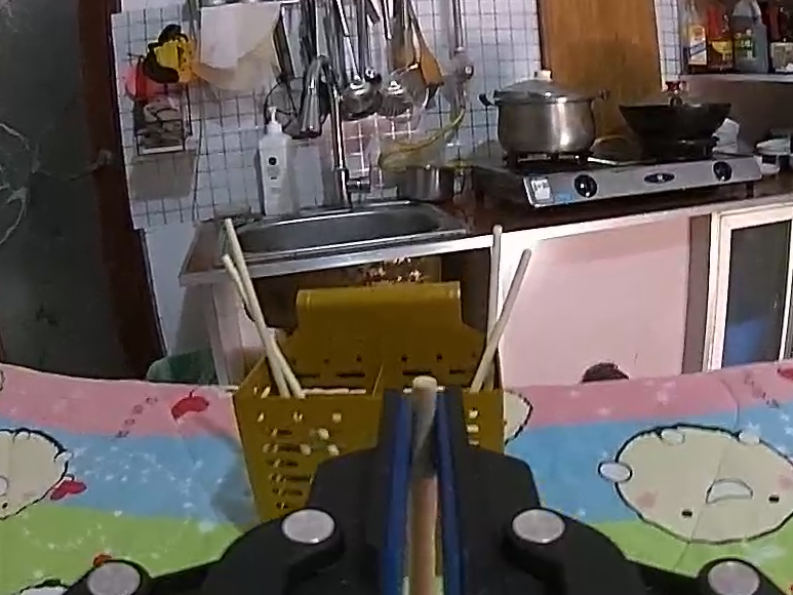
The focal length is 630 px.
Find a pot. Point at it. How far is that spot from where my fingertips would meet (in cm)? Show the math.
Where the fingertips would meet: pixel (423, 412), depth ≈ 12.9 cm
Pot: pixel (544, 118), depth ≈ 144.4 cm
Ahead = object depth - fingertip depth = 144.4 - 12.9 = 131.5 cm
Right of the fingertips ≈ 29.3 cm
Down from the fingertips ≈ -31.7 cm
Distance = √(ahead² + right² + down²) = √(131.5² + 29.3² + (-31.7)²) = 138.4 cm
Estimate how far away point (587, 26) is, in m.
1.82
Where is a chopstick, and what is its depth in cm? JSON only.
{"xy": [509, 303], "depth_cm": 39.0}
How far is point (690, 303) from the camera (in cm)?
150.4
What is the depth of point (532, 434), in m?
0.49
